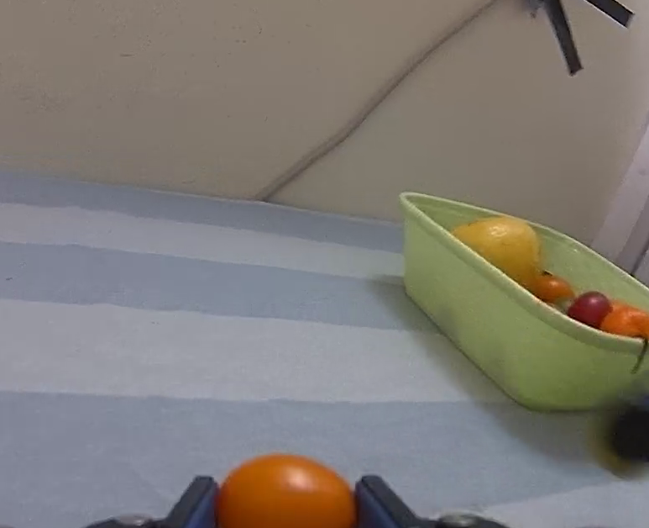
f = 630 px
- Point to an orange cherry tomato, then give the depth in inches.
- column 286, row 511, 5in
- Work out whether the point at column 163, row 20 or the point at column 227, row 494 is the more distant one.
- I'd go with the point at column 163, row 20.
- So how far away from us is the point at column 549, row 272 in this picture?
- It's about 18in away.
